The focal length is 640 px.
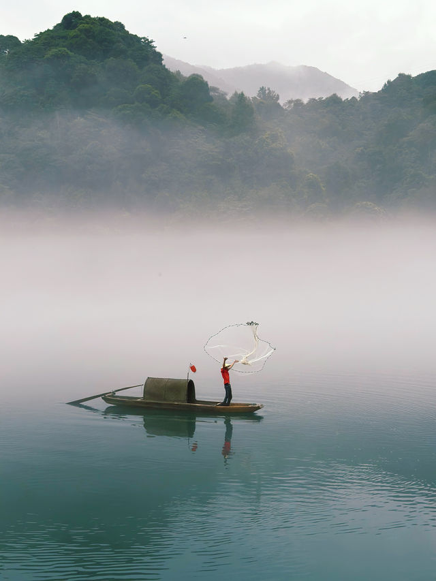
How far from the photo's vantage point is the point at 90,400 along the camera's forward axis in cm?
5338

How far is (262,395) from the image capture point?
181 feet

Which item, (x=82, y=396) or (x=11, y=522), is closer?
(x=11, y=522)

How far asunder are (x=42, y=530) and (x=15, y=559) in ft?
8.22

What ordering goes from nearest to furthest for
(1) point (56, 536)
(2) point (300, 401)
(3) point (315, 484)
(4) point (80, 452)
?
(1) point (56, 536) → (3) point (315, 484) → (4) point (80, 452) → (2) point (300, 401)

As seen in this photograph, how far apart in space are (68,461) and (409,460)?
62.2ft

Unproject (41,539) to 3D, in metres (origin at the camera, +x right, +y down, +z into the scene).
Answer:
(-6.98, 9.81, 25.11)

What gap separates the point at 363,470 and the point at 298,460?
3821 millimetres

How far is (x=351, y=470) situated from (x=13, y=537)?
17391mm

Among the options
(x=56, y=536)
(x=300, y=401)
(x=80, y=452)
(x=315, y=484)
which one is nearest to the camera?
(x=56, y=536)

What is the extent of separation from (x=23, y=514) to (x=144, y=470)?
25.8 ft

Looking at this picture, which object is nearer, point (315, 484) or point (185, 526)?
point (185, 526)

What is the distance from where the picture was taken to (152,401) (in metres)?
46.5

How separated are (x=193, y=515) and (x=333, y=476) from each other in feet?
28.7

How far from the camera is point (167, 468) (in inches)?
1361

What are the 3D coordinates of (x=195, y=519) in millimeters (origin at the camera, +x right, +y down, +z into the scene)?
(-971, 9737, 27062)

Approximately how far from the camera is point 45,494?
30078 mm

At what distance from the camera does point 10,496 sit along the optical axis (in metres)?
29.8

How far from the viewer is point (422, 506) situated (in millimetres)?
28344

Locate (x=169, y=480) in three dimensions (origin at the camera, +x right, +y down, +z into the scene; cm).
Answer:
(-248, 968, 3241)

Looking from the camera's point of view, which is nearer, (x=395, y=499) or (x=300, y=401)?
(x=395, y=499)

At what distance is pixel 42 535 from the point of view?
2541 cm

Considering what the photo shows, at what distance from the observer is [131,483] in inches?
1253
